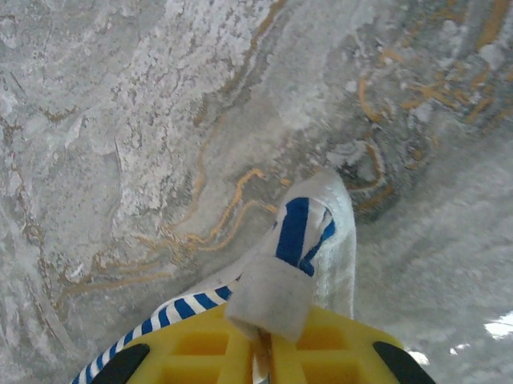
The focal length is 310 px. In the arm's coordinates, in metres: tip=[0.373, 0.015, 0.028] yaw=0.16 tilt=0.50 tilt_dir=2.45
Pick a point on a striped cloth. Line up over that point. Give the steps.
Striped cloth: at (271, 299)
Where the gripper would land: (273, 294)
Gap right in the image ≈ 0.011 m
Gap up in the image ≈ 0.016 m
Image right, in the arm's axes = (cos(yaw), sin(yaw)) = (cos(0.16), sin(0.16)) = (0.987, 0.159)
Image up, in the arm's axes = (-sin(yaw), cos(yaw)) = (-0.159, 0.987)
Move = gap right × image right + gap up × image up = 0.011 × (0.987, 0.159) + 0.016 × (-0.159, 0.987) = (0.008, 0.018) m
New position = tip + move = (0.373, 0.015) + (0.008, 0.018) = (0.381, 0.033) m
Length of the move = √(0.008² + 0.018²) = 0.01970 m
Lined up to begin with (within 0.02 m)? 0.01970 < 0.02, so yes
